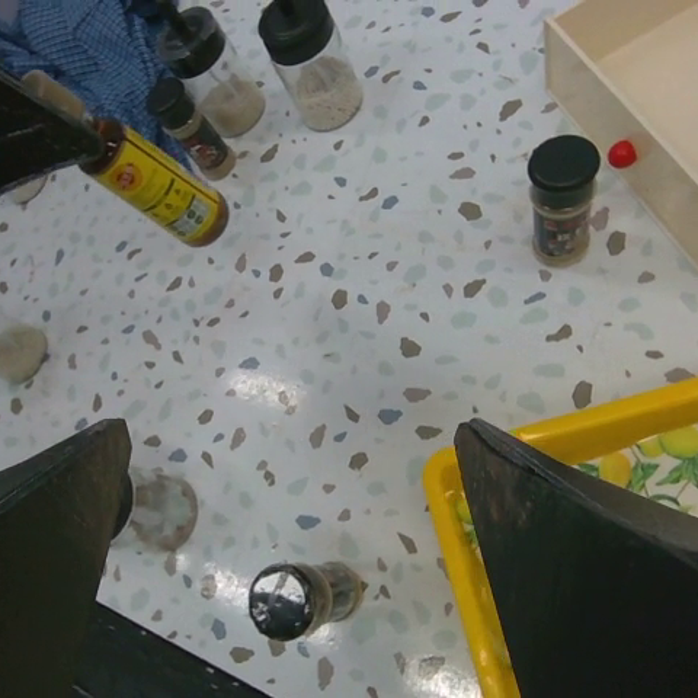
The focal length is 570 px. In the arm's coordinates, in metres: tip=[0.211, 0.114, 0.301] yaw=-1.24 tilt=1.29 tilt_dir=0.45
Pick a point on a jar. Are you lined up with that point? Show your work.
Jar: pixel (298, 29)
Going straight down, the gripper lands at: (443, 520)
Gap right in the picture ≈ -0.068 m
Gap up in the picture ≈ 0.385 m
Picture right, in the arm's axes = (cos(yaw), sin(yaw)) = (cos(-1.24), sin(-1.24)) = (0.325, -0.946)
Picture up, in the arm's axes = (-sin(yaw), cos(yaw)) = (0.946, 0.325)
Move = gap right × picture right + gap up × picture up = -0.068 × (0.325, -0.946) + 0.385 × (0.946, 0.325) = (0.342, 0.189) m
Target = tip + move = (0.211, 0.114) + (0.342, 0.189) = (0.553, 0.303) m
Distance to move = √(0.342² + 0.189²) = 0.391 m
Lined up (within 0.02 m)? 0.391 ≥ 0.02, so no
